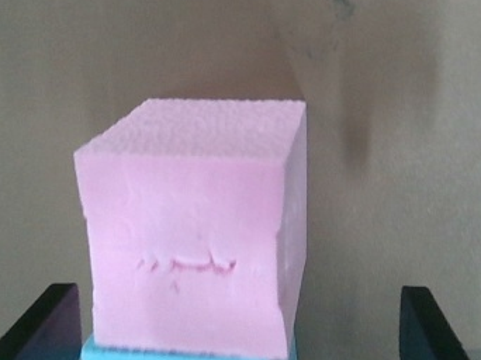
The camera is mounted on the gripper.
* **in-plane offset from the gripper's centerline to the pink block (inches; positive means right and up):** -0.4, 1.7
